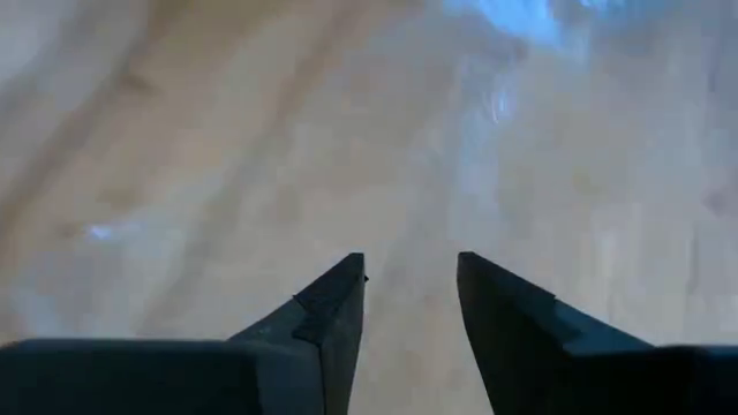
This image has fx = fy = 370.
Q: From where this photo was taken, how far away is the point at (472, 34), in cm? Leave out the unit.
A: 27.1
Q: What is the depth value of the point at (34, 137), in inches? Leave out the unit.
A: 8.7
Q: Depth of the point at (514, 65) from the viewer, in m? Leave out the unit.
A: 0.264
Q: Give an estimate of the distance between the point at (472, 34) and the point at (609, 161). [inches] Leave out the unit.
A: 5.1
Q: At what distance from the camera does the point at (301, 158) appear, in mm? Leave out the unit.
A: 228
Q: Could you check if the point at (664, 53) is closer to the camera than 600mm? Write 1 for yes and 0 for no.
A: 1
